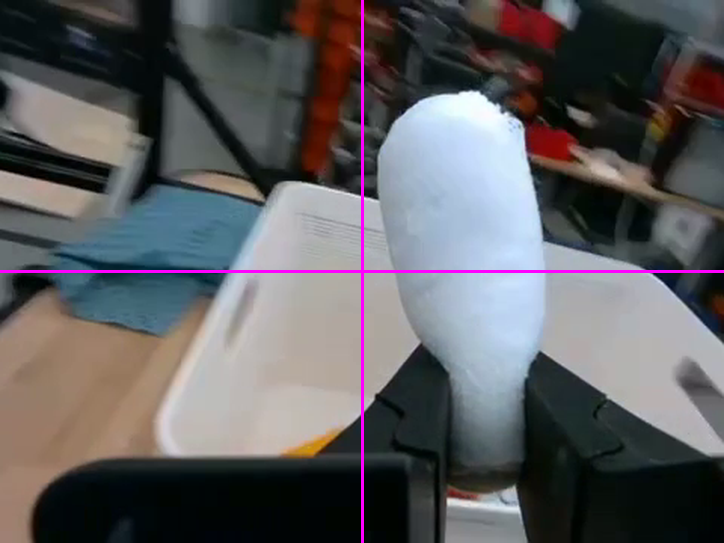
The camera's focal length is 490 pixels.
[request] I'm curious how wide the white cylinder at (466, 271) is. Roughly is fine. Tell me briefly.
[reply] The span of the white cylinder at (466, 271) from edge to edge is 0.03 metres.
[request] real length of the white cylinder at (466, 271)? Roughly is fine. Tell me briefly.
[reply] Measured along its longest side, the white cylinder at (466, 271) is about 0.07 metres.
